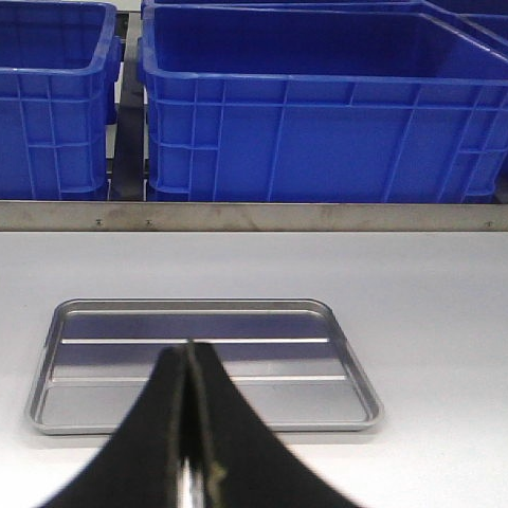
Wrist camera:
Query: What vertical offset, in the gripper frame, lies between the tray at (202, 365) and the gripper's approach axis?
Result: 13 mm up
